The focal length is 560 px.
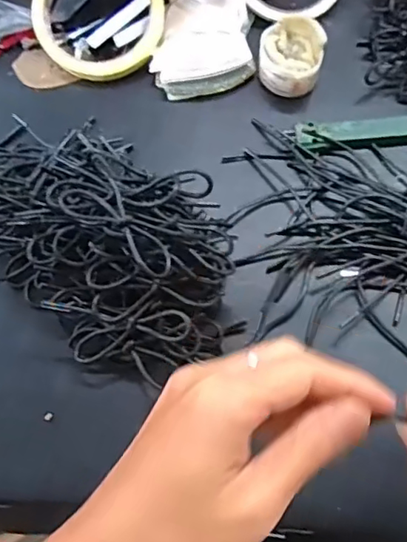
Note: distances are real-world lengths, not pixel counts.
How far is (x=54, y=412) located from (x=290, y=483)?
0.179 metres

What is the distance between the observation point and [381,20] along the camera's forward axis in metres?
0.435

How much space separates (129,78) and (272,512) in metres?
0.334

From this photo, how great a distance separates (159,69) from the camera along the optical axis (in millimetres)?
419

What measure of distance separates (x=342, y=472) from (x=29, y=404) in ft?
0.601

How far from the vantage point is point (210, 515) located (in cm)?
18.3

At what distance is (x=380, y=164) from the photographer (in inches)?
15.47

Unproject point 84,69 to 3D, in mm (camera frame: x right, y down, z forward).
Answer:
(-84, -145, 424)

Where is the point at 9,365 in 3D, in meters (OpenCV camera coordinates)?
(-0.114, 0.058, 0.345)

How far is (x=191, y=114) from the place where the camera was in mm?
424

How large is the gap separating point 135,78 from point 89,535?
1.077 feet

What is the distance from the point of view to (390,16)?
432 mm

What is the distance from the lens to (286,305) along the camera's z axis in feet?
1.172

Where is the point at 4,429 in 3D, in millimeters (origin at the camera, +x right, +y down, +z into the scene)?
(-113, 92, 330)

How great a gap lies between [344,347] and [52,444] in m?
0.184

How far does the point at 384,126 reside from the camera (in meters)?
0.391

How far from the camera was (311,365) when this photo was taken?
20.7 cm
